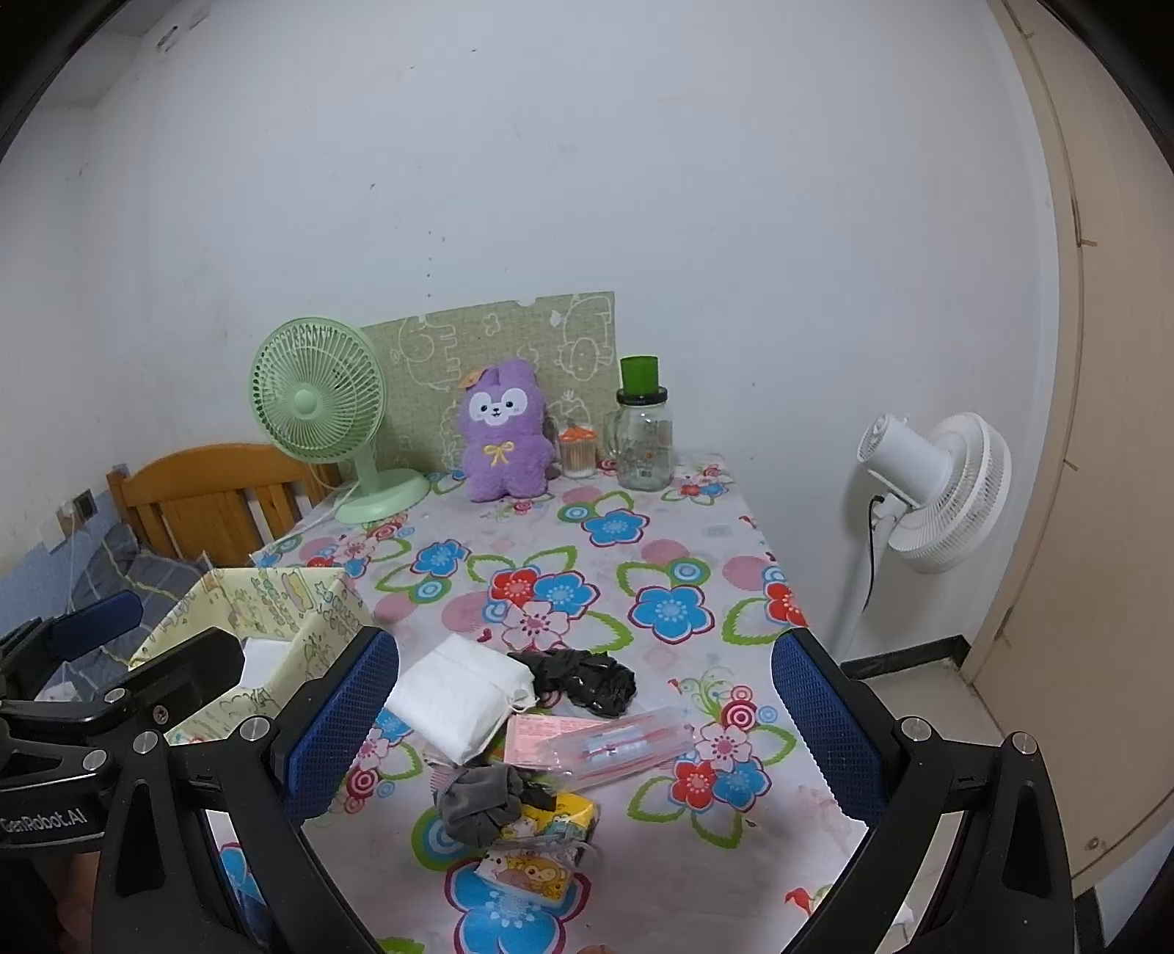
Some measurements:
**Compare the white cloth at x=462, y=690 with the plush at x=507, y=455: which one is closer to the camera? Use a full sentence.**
The nearer to the camera, of the white cloth at x=462, y=690 and the plush at x=507, y=455, is the white cloth.

